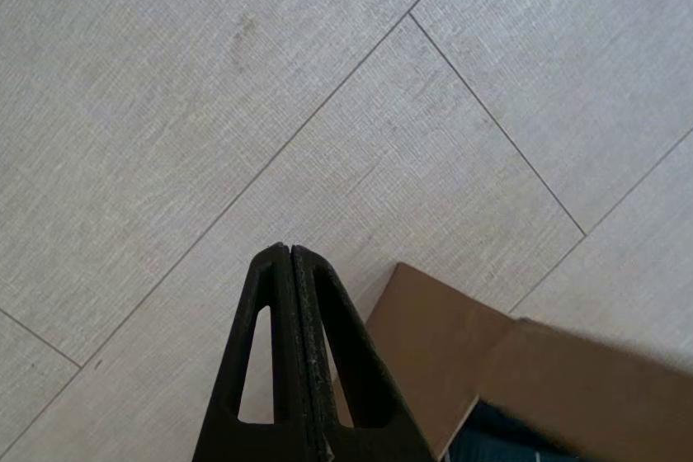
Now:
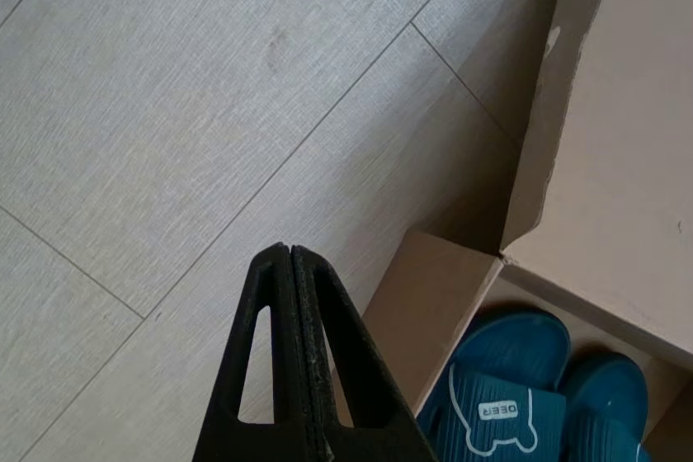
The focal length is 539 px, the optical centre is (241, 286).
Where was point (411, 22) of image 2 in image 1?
[409, 13]
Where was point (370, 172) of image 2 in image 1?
[356, 195]
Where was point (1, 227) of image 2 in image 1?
out of view
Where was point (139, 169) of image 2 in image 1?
[71, 189]
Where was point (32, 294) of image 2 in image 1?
out of view
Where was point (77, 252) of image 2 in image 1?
out of view
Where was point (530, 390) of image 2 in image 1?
[537, 454]
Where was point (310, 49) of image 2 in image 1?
[285, 43]
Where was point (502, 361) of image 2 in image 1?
[505, 417]
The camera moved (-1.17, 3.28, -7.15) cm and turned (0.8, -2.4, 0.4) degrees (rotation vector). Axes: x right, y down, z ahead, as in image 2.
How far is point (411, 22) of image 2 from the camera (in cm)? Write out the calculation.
Match in image 1: (409, 13)
Lens distortion: small
With the camera's turn undone = (409, 13) rotated by (-0.8, 2.4, -0.4) degrees = (431, 17)
Parallax in x = 431 - 411 = 20 px
Pixels from centre = 431 - 241 = 190 px
Depth = (focal length × move right - pixels from centre × move ahead) / parallax = (539 × (-1.17) - 190 × (-7.15)) / 20 = (-630.63 - (-1358.5)) / 20 = 727.87 / 20 = 36.4 cm
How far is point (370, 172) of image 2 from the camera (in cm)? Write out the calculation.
Match in image 1: (356, 195)
Lens distortion: small
With the camera's turn undone = (356, 195) rotated by (-0.8, 2.4, -0.4) degrees = (379, 201)
Parallax in y = 201 - 172 = 29 px
Pixels from centre = 201 - 286 = -85 px
Depth = (focal length × move down - pixels from centre × move ahead) / parallax = (539 × 3.28 - (-85) × (-7.15)) / 29 = (1767.92 - 607.75) / 29 = 1160.17 / 29 = 40.0 cm
